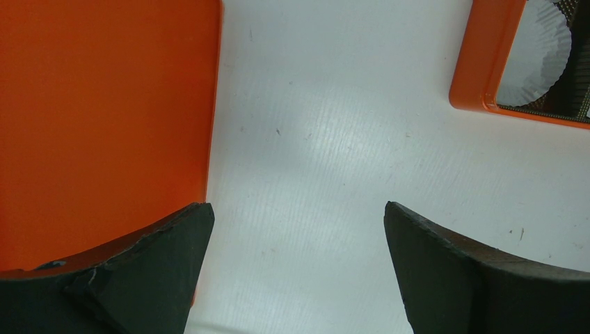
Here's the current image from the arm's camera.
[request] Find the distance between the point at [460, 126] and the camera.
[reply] 31.4 cm
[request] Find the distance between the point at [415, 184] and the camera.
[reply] 32.5 cm
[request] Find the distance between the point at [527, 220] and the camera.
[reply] 35.5 cm
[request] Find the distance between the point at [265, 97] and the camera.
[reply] 28.4 cm
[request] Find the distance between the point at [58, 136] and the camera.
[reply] 26.9 cm
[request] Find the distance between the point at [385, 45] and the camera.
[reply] 28.4 cm
